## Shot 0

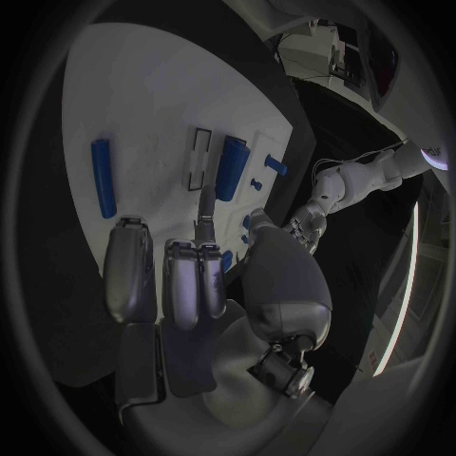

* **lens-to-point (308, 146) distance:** 435 millimeters.
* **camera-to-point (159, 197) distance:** 128 millimeters.
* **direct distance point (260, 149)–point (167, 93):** 168 millimeters.
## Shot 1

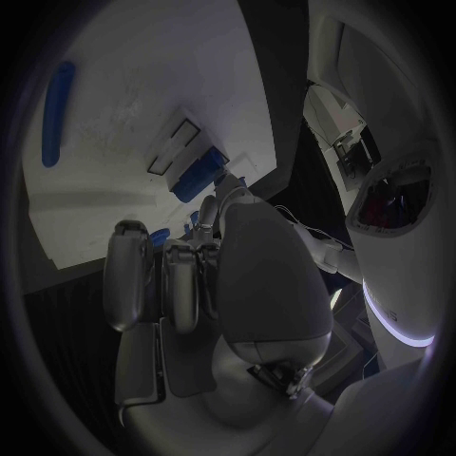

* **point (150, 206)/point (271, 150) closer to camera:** Point (150, 206).
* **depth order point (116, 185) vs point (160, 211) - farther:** Point (160, 211).
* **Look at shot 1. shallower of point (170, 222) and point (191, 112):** Point (191, 112).
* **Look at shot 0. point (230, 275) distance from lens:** 463 millimeters.
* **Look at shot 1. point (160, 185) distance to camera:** 153 millimeters.
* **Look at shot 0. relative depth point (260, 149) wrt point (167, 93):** 124 millimeters.
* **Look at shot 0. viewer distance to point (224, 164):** 140 millimeters.
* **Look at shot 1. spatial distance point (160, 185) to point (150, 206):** 31 millimeters.
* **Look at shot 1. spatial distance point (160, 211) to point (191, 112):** 158 millimeters.
